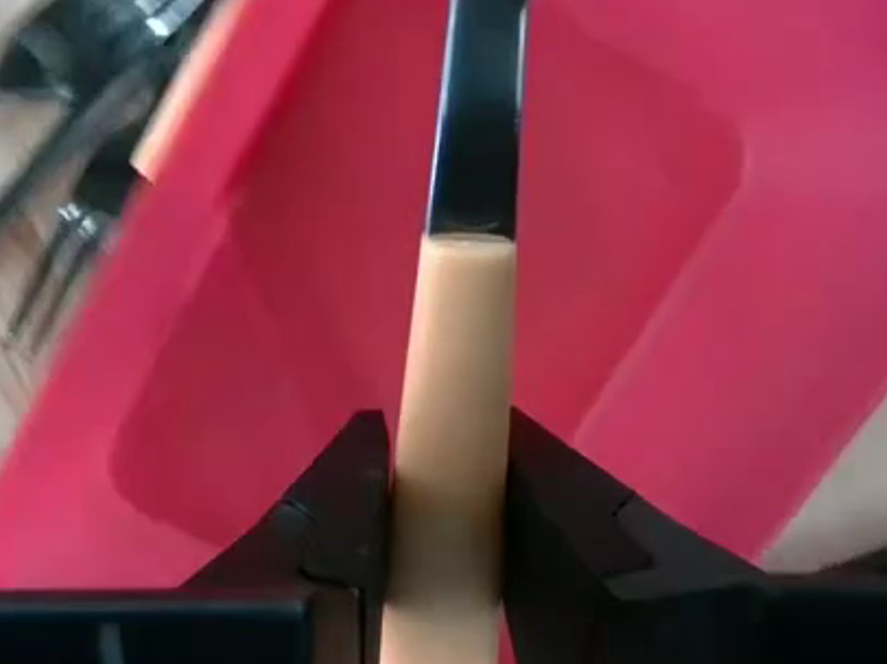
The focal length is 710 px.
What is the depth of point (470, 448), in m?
0.082
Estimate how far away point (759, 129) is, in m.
0.178
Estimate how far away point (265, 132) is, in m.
0.170
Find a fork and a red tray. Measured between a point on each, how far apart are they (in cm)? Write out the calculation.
Fork: at (110, 182), depth ≈ 17.2 cm
Red tray: at (789, 129), depth ≈ 17.8 cm
Offset across the image ≈ 17.1 cm
Depth offset = 17.8 - 17.2 = 0.6 cm
Total distance = √(offset across the image² + depth offset²) = √(17.1² + 0.6²) = 17.1 cm
